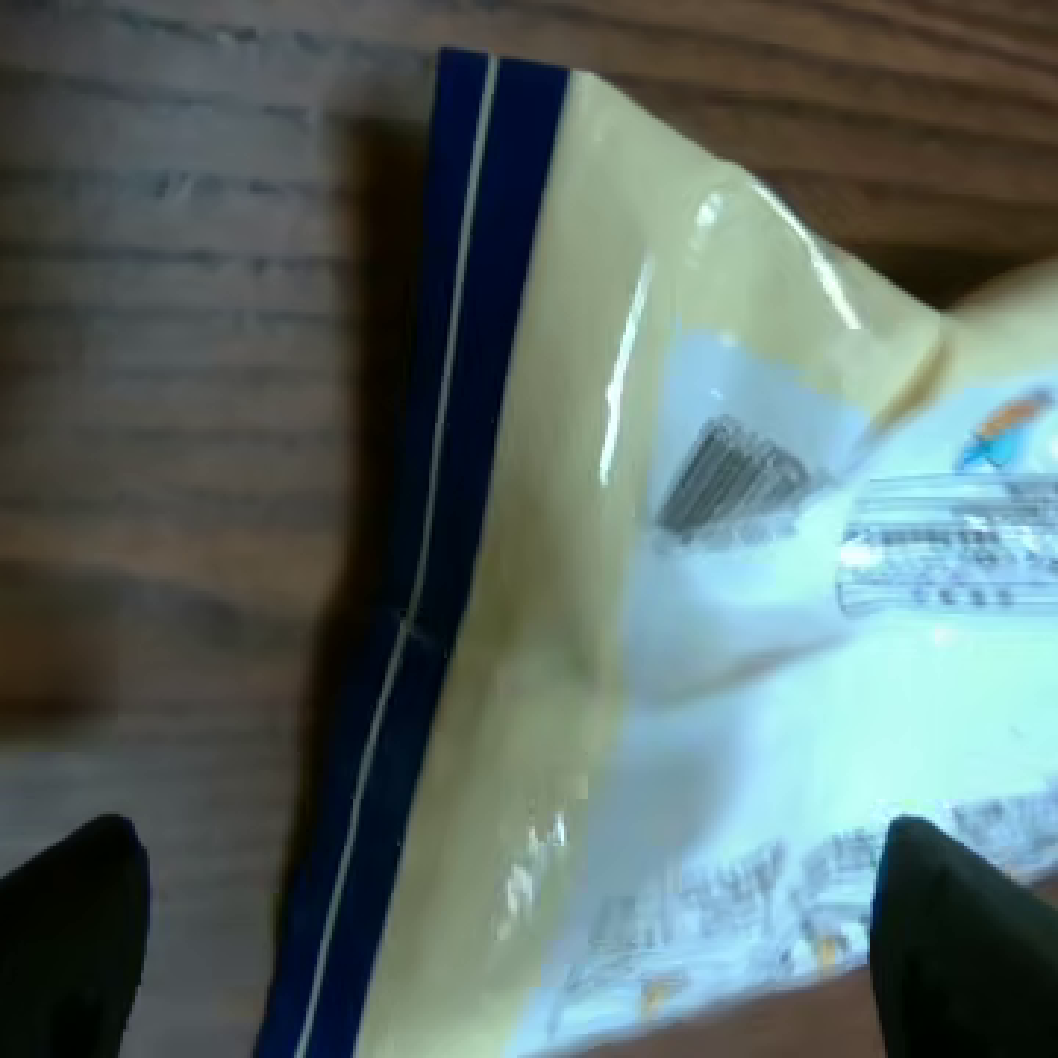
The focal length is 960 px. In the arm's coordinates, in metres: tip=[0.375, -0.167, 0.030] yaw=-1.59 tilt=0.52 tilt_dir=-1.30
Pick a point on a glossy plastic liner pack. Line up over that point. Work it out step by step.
Glossy plastic liner pack: pixel (862, 556)
Where the gripper would land: (376, 735)
Gap right in the picture ≈ 0.068 m
Gap up in the picture ≈ 0.017 m
Picture right, in the arm's axes = (cos(yaw), sin(yaw)) = (cos(-1.59), sin(-1.59)) = (-0.019, -1.000)
Picture up, in the arm's axes = (-sin(yaw), cos(yaw)) = (1.000, -0.019)
Move = gap right × picture right + gap up × picture up = 0.068 × (-0.019, -1.000) + 0.017 × (1.000, -0.019) = (0.016, -0.068) m
New position = tip + move = (0.375, -0.167) + (0.016, -0.068) = (0.391, -0.235) m
Length of the move = √(0.016² + (-0.068)²) = 0.070 m
Already lined up (within 0.02 m)? 0.070 ≥ 0.02, so no
